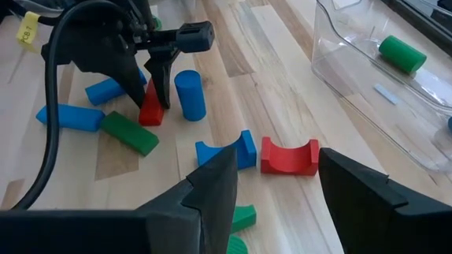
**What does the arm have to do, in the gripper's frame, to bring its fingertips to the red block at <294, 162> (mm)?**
29 mm right; 92 mm down; 146 mm forward

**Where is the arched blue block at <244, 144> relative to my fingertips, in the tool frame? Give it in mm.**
26 mm left; 73 mm down; 149 mm forward

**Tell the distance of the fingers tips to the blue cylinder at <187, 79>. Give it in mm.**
approximately 205 mm

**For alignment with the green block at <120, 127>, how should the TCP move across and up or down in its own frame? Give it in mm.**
176 mm left; 66 mm down

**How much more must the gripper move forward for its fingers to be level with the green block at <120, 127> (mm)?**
approximately 179 mm

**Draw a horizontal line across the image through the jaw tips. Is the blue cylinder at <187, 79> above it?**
yes

